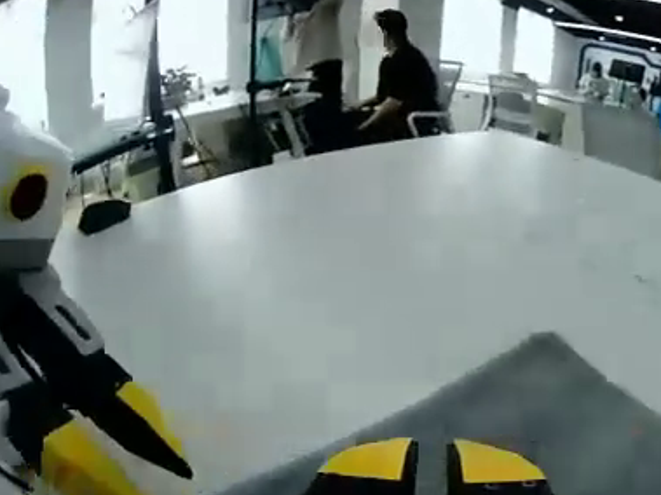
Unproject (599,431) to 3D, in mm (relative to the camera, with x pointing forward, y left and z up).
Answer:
(112, -111, -81)

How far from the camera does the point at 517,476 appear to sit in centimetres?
7.0

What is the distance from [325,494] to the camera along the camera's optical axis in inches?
2.89

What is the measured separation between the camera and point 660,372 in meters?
0.131

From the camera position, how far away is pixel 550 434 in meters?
0.114

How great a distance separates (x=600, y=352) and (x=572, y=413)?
43 mm

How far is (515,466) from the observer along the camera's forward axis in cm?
7.5

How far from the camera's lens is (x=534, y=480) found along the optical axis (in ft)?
0.224

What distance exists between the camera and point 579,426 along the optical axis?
115 millimetres

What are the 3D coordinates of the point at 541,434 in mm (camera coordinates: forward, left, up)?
(114, -79, -75)

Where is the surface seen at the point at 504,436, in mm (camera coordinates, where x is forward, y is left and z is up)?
(116, -63, -73)

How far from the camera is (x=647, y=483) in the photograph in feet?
0.299

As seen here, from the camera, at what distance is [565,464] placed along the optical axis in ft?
0.342

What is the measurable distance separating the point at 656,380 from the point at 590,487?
8.1 cm
